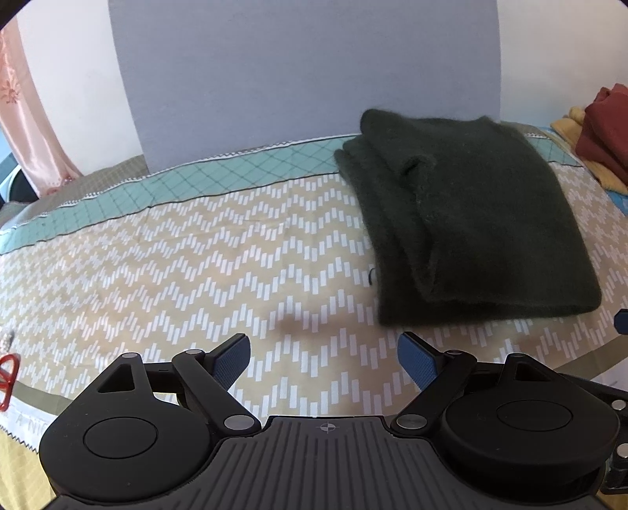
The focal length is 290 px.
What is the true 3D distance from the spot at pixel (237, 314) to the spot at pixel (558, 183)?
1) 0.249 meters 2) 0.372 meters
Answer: 2) 0.372 meters
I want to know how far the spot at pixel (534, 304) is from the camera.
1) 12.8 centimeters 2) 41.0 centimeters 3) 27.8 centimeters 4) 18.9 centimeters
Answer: 4) 18.9 centimeters
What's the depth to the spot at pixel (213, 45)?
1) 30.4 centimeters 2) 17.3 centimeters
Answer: 1) 30.4 centimeters
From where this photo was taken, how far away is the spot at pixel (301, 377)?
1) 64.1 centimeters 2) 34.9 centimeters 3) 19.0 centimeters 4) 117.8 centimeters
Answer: 3) 19.0 centimeters
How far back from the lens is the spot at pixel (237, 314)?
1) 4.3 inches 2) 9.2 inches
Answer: 2) 9.2 inches
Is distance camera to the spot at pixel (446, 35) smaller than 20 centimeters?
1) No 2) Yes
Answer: 1) No
